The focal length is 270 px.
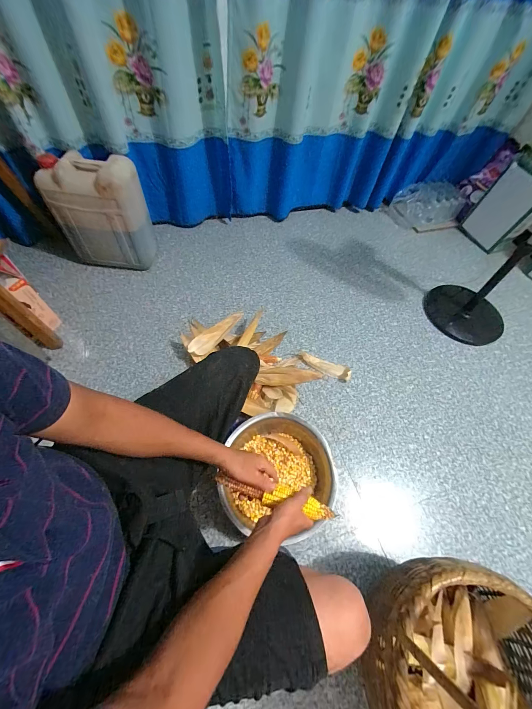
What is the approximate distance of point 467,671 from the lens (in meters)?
0.524

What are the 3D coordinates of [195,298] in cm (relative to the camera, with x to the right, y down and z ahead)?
(-31.0, -24.7, 117.3)

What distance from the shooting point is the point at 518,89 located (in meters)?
1.242

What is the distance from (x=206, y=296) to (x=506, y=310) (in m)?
1.390

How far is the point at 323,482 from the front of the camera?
828 millimetres

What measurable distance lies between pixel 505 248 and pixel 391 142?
0.818m

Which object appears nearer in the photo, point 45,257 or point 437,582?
point 437,582

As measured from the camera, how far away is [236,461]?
0.502 meters

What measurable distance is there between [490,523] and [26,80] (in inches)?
76.28

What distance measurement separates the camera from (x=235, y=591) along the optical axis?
0.358 meters

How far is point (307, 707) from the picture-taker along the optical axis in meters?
0.606

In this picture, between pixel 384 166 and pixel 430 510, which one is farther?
pixel 384 166

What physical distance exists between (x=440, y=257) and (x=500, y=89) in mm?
742

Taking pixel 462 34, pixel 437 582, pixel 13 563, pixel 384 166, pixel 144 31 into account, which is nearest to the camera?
pixel 13 563

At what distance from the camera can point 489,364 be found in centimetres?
111.4

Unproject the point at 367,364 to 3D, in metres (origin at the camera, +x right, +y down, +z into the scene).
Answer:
(0.410, 0.041, 1.085)

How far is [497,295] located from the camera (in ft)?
4.230

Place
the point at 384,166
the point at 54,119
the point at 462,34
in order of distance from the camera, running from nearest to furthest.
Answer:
1. the point at 54,119
2. the point at 462,34
3. the point at 384,166

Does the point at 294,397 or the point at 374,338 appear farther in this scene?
the point at 374,338

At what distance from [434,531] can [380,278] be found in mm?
1057

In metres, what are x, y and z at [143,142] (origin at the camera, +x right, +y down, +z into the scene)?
(-0.471, -0.813, 1.027)

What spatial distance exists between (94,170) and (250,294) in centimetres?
68.8

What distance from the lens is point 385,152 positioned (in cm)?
132.3
